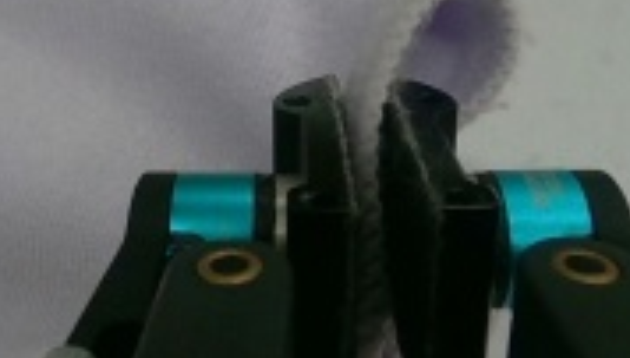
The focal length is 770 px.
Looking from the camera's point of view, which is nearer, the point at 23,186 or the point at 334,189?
the point at 334,189

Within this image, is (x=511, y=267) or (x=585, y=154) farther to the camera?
(x=585, y=154)

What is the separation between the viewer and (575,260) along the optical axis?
0.073m

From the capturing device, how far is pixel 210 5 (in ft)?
0.465

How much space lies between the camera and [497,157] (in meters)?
0.198

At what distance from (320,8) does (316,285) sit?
60 millimetres

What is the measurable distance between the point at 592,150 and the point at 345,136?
0.120m

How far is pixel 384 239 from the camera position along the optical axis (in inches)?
3.82

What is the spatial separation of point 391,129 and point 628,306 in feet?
0.125

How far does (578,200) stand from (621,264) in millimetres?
12

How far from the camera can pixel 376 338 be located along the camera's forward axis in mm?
96

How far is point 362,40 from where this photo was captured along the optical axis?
113 millimetres

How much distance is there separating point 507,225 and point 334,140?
0.022 meters

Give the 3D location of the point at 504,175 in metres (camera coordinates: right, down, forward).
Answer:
(0.020, -0.001, 0.085)

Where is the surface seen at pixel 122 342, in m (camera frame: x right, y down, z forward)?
(-0.018, 0.015, 0.071)

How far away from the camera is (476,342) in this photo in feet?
0.264

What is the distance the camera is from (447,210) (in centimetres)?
7.7

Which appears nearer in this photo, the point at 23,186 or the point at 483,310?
the point at 483,310

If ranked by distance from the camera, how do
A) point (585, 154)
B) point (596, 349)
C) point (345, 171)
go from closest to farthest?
point (596, 349) < point (345, 171) < point (585, 154)

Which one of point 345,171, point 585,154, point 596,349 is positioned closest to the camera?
point 596,349

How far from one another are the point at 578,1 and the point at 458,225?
0.170m

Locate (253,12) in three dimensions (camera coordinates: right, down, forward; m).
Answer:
(-0.011, -0.030, 0.135)

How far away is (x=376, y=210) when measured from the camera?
0.323ft
